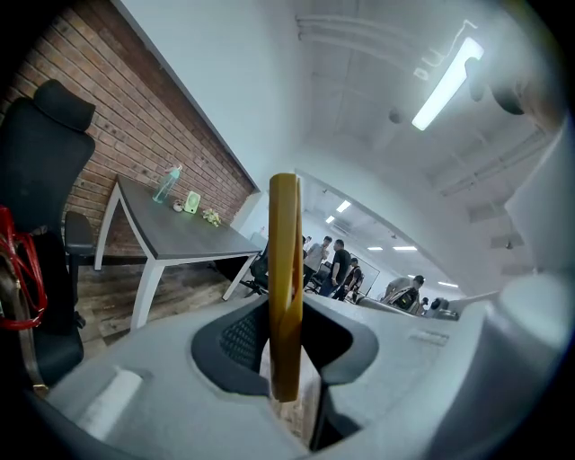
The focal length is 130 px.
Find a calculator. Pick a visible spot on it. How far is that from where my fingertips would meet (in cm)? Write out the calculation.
Where the fingertips would meet: pixel (294, 290), depth ≈ 11.0 cm
Calculator: pixel (286, 296), depth ≈ 8.4 cm
Ahead = object depth - fingertip depth = 8.4 - 11.0 = -2.6 cm
Right of the fingertips ≈ -0.8 cm
Down from the fingertips ≈ -0.8 cm
Total distance = √(ahead² + right² + down²) = √((-2.6)² + (-0.8)² + (-0.8)²) = 2.8 cm
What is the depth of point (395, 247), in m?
4.253
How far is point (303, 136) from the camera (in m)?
2.237
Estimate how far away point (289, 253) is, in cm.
8.5
